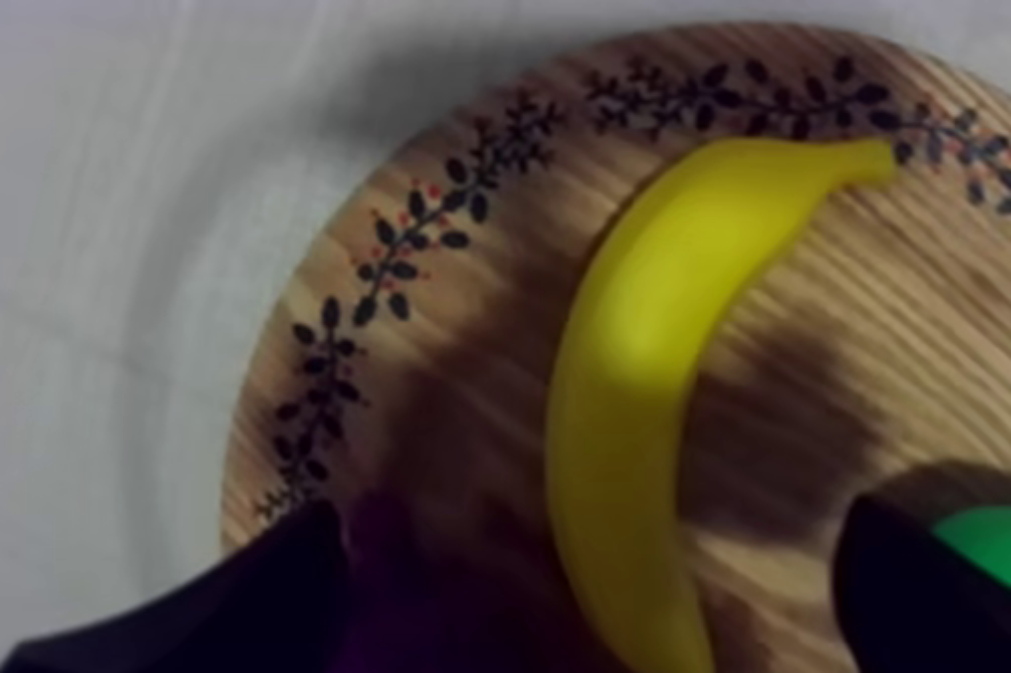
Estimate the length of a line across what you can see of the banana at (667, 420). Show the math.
Physical size ~ 12.6 cm
Edge pixels: (594, 629), (767, 141)
Apparent size = sqrt((767 - 594)**2 + (629 - 141)**2) = 518 px
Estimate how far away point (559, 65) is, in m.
0.192
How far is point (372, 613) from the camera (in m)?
0.173
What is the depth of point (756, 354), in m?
0.202
